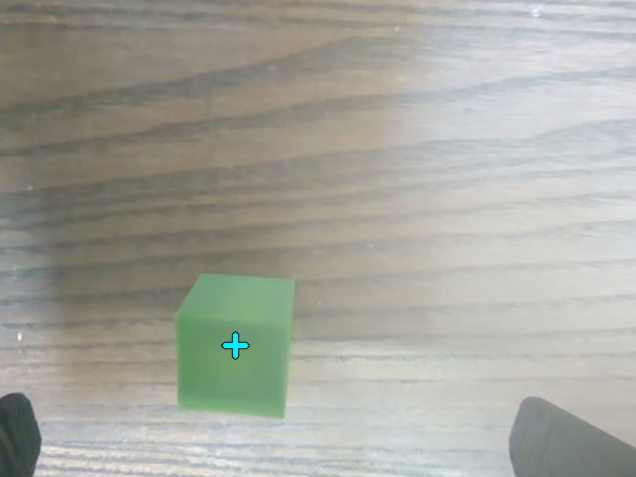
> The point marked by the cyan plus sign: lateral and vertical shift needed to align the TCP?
Left 0.009 metres, up 0.009 metres.
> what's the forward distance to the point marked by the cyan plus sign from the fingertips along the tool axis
0.014 metres.
